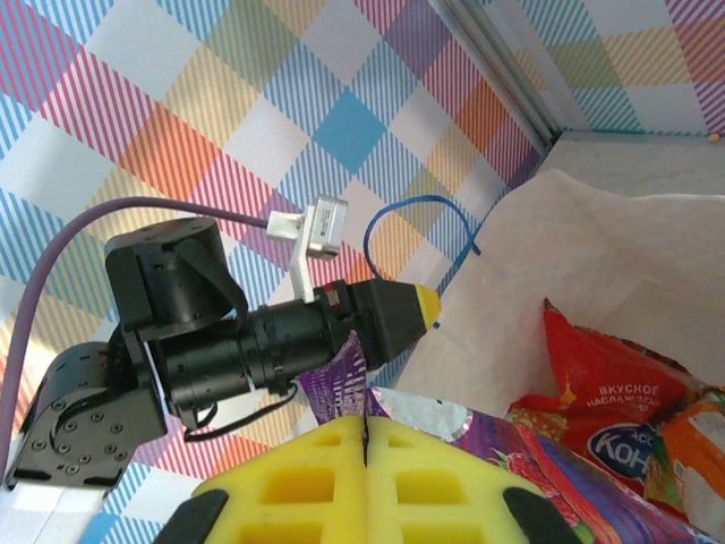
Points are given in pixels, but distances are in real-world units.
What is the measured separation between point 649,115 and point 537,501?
0.735 metres

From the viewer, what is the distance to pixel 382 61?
0.633 m

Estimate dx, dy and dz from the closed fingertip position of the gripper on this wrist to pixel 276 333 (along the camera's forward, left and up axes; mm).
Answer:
(207, 56, -5)

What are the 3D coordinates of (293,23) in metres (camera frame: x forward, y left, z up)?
(0.562, 0.081, 0.318)

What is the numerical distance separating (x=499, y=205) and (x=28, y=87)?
1.615ft

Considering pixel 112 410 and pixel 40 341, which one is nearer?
pixel 112 410

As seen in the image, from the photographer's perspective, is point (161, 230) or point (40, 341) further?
point (40, 341)

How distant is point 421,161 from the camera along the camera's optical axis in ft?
2.337

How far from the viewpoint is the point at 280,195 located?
620mm

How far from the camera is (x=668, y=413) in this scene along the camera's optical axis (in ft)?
1.287

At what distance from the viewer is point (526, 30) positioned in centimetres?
63.3

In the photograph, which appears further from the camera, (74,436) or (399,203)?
(399,203)

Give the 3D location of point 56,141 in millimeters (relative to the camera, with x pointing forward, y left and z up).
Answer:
(485, 331, 146)

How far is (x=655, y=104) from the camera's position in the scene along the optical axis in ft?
1.978

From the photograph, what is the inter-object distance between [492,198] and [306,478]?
2.614ft

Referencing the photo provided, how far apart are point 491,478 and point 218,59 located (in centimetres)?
58.3

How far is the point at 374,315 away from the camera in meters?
0.314

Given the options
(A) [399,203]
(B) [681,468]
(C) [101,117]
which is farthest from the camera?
(A) [399,203]

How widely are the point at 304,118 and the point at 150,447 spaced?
0.517 m

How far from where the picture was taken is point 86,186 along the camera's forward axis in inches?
20.07

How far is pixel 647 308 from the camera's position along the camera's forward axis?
0.513m

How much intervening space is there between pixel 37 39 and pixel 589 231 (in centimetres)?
58.2

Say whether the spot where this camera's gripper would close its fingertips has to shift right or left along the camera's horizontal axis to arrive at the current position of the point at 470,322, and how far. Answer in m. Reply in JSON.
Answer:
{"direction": "right", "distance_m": 0.098}

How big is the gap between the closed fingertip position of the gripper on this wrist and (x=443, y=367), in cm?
30.0

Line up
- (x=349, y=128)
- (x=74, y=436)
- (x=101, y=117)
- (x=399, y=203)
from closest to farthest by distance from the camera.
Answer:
(x=74, y=436) → (x=101, y=117) → (x=349, y=128) → (x=399, y=203)

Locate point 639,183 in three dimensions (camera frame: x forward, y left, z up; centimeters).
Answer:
(61.1, -39.1, 12.5)

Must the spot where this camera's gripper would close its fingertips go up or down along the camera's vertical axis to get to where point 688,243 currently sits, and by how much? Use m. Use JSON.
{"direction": "up", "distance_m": 0.058}
